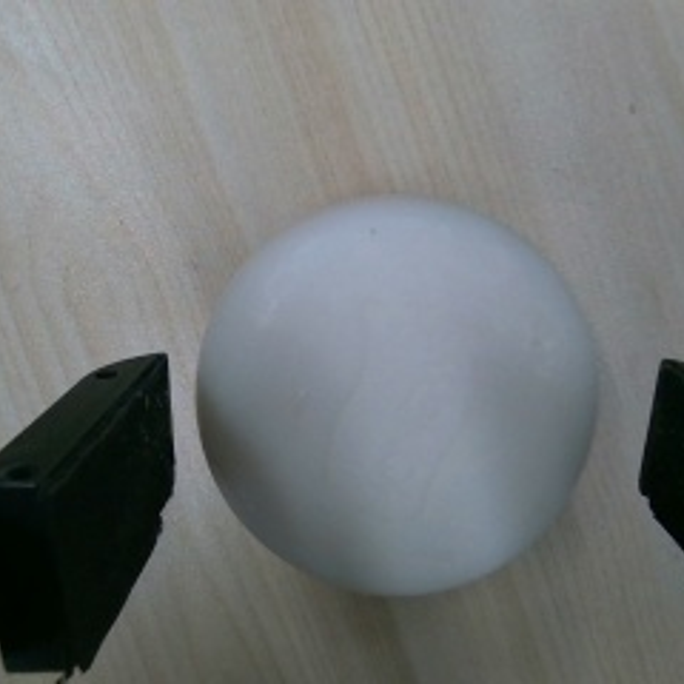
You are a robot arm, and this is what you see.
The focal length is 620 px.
Q: Would you mind estimating how wide the white ball is, in cm? A rough figure will do. Digits only.
A: 6
